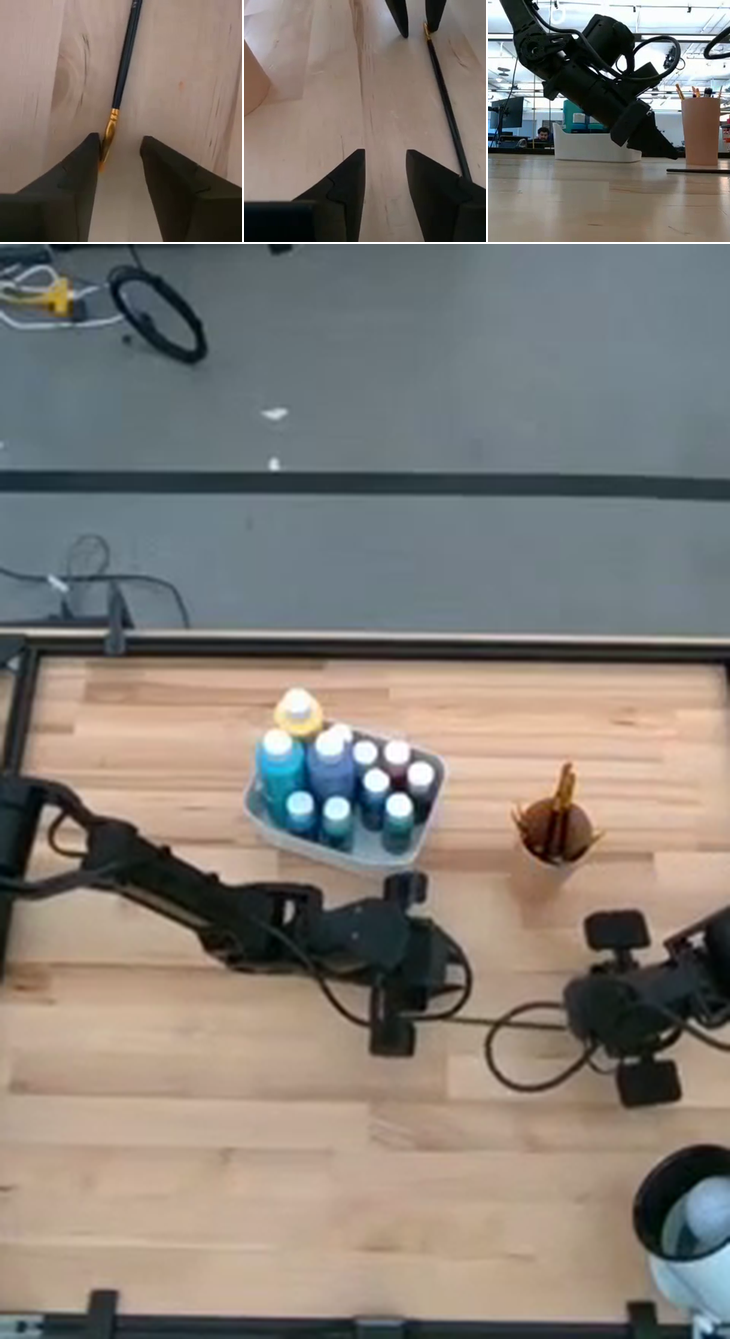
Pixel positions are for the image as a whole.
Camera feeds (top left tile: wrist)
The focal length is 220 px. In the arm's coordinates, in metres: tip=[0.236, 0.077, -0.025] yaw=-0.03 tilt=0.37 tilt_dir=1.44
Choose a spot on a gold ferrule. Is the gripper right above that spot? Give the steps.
Gold ferrule: pixel (110, 127)
Spot straight below the gripper: (124, 159)
Error right in the image ≈ -0.007 m
Error up in the image ≈ 0.016 m
Image right, in the arm's axes = (cos(yaw), sin(yaw)) = (cos(-0.03), sin(-0.03)) = (1.000, -0.030)
Image up, in the arm's axes = (-sin(yaw), cos(yaw)) = (0.030, 1.000)
Move = error right × image right + error up × image up = -0.007 × (1.000, -0.030) + 0.016 × (0.030, 1.000) = (-0.007, 0.016) m
Goal = tip + move = (0.236, 0.077) + (-0.007, 0.016) = (0.229, 0.093) m
Length of the move = √((-0.007)² + 0.016²) = 0.017 m
Lined up (within 0.02 m)? 0.017 < 0.02, so yes
